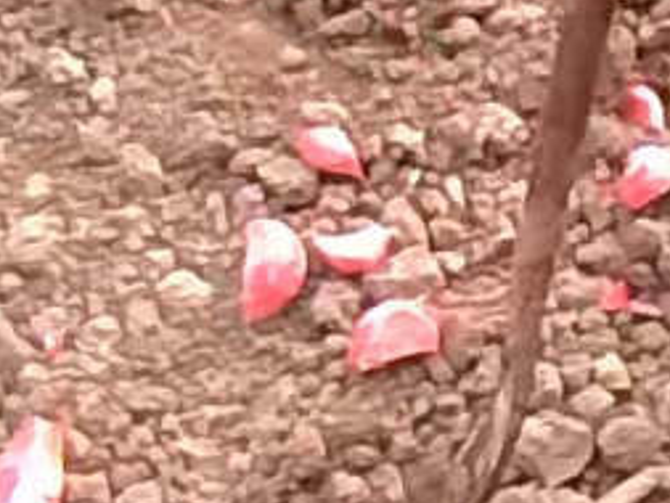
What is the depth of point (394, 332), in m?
0.513
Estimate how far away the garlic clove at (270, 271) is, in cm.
53.8
